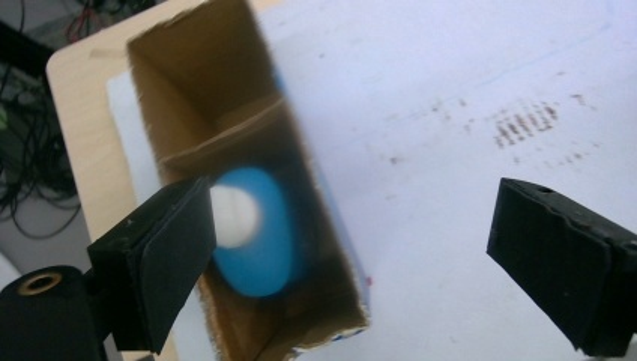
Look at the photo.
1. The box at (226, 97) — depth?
358 mm
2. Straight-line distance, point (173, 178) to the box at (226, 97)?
159 mm
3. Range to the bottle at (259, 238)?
188 mm
